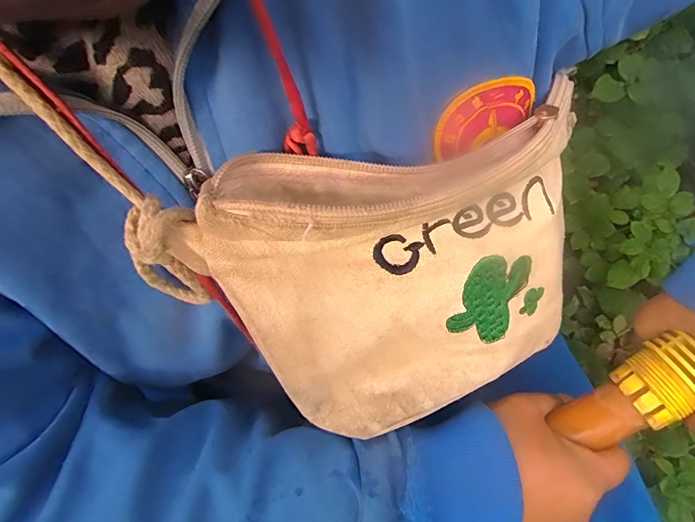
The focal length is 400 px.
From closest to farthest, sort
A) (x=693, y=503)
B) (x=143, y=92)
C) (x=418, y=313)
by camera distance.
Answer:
(x=143, y=92) → (x=418, y=313) → (x=693, y=503)

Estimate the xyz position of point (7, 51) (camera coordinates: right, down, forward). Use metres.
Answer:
(-0.100, -0.063, 0.132)

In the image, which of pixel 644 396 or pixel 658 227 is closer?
pixel 644 396

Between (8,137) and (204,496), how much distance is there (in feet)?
0.530

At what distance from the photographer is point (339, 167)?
15.7 centimetres

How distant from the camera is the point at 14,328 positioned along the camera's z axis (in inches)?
7.11

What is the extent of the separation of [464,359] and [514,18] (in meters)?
0.153

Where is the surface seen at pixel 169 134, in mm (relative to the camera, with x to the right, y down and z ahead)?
(-66, -48, 161)

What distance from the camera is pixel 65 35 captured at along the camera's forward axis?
14.4cm

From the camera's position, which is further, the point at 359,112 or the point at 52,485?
the point at 52,485

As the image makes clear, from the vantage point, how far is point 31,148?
148mm

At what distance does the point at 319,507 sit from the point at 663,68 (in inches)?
21.87

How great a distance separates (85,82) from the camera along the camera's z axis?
0.151m

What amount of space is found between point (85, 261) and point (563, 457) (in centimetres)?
24.6

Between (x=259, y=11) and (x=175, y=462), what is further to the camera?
(x=175, y=462)

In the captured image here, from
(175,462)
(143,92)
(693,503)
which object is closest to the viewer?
(143,92)

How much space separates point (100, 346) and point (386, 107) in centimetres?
16.8

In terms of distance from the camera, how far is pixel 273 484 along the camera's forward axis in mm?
194

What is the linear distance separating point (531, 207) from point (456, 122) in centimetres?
5.3

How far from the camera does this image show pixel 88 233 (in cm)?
16.9

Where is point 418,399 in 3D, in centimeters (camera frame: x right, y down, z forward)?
(3.6, 6.9, 19.5)

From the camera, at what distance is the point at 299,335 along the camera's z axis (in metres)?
0.174

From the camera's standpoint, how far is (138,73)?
0.475 ft
